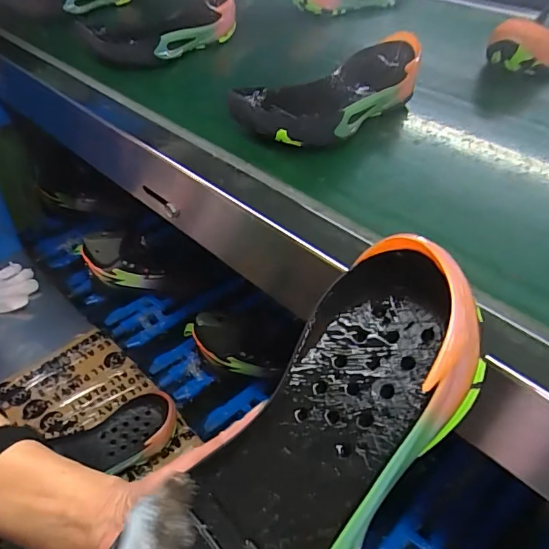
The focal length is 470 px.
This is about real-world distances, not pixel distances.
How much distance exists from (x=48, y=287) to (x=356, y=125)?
0.625 metres

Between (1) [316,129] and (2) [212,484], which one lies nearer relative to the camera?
(2) [212,484]

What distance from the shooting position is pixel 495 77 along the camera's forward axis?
61.8 centimetres

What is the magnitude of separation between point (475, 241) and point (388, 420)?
206 millimetres

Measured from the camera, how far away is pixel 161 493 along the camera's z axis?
237 mm

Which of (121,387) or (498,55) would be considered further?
(121,387)

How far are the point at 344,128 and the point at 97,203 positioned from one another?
676mm

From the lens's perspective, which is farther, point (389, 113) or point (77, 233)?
point (77, 233)

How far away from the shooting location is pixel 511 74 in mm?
612

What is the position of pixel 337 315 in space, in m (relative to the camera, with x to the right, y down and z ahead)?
(0.032, 0.022, 0.253)

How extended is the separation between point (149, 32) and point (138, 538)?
59.6cm

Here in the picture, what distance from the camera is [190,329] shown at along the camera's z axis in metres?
0.706

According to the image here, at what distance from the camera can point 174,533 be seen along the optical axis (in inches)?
9.27

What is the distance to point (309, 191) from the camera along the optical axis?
0.421 metres

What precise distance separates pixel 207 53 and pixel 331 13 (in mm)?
230

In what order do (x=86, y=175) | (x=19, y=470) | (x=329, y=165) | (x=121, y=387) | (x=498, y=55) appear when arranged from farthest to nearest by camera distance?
(x=86, y=175)
(x=121, y=387)
(x=498, y=55)
(x=329, y=165)
(x=19, y=470)

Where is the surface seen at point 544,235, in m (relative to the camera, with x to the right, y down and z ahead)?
(0.199, -0.028, 0.377)

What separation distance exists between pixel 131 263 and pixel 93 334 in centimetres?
14.3

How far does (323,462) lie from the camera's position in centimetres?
22.5

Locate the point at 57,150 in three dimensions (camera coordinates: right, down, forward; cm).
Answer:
(-42.7, -24.4, 90.3)

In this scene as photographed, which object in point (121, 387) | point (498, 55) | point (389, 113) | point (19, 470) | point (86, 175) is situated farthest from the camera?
point (86, 175)

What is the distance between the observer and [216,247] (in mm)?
454

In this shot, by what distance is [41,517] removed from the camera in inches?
10.32
